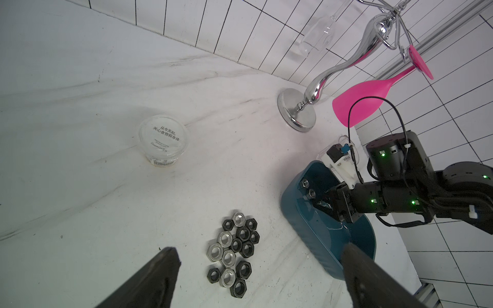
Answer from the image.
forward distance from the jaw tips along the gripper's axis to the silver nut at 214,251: 12.7 centimetres
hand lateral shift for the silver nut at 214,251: left by 6.7 centimetres
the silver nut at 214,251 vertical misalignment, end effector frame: down by 17.7 centimetres
